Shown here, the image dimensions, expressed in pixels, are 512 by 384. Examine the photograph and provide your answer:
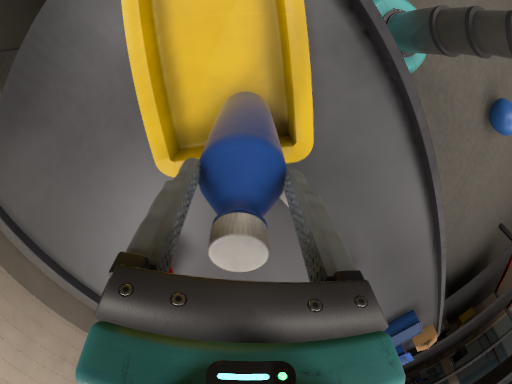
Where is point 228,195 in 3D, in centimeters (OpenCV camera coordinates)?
(-1.6, 0.2, 13.4)

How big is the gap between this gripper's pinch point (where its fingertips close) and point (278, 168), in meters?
0.027

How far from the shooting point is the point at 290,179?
15.3 centimetres

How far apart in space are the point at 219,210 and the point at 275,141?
0.073m

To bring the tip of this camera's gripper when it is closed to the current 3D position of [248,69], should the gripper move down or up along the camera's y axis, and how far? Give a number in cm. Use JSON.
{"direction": "up", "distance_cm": 15.0}

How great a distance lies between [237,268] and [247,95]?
0.700 feet

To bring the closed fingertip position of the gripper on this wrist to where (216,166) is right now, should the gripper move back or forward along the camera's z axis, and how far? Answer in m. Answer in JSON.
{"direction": "back", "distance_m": 0.021}

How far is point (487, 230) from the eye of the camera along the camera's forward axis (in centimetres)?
182.2

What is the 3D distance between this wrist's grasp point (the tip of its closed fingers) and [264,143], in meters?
0.028

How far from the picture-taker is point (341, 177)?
0.375m

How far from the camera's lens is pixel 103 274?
1.627ft

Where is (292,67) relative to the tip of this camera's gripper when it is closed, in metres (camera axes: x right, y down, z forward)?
(0.052, -0.132, 0.071)

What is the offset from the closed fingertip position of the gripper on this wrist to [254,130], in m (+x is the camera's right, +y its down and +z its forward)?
(0.009, -0.031, -0.003)

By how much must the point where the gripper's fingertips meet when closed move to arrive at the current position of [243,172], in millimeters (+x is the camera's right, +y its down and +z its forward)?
(2, 2, -28)

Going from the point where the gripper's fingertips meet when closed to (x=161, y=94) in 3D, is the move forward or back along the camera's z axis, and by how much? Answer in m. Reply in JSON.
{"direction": "forward", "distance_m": 0.102}

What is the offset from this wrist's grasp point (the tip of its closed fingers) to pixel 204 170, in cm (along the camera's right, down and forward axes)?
(-2.6, -0.1, -1.3)

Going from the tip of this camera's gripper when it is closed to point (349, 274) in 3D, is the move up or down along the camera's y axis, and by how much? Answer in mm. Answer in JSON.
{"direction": "down", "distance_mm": 45}

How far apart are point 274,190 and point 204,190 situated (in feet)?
0.159

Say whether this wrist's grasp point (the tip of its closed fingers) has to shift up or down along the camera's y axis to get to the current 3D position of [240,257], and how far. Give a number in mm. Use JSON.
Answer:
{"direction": "down", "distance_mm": 48}

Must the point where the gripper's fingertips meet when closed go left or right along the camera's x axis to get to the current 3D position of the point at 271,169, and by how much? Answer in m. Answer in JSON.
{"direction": "right", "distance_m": 0.020}
